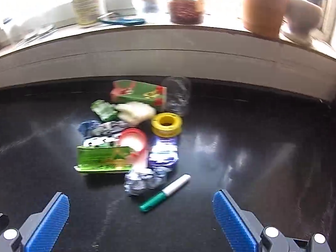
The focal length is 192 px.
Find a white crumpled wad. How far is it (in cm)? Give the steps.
Location: (135, 111)
Opposite edges: (117, 116), (156, 110)
Apparent size = sqrt((156 - 117)^2 + (116 - 110)^2) = 39 px
Actual size ≈ 8.2 cm
Distance = focal length * actual size / apparent size = 192 * 8.2 / 39 = 40.4 cm
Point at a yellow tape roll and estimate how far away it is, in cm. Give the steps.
Location: (168, 123)
Opposite edges: (151, 125), (182, 125)
Apparent size = 182 - 151 = 31 px
Actual size ≈ 5.8 cm
Distance = focal length * actual size / apparent size = 192 * 5.8 / 31 = 35.9 cm
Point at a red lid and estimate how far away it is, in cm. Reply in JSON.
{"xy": [135, 140], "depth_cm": 35.4}
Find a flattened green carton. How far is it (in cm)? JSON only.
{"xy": [103, 159], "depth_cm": 33.9}
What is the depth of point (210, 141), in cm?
35.5
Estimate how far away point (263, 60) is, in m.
0.320
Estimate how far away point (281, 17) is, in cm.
23.0
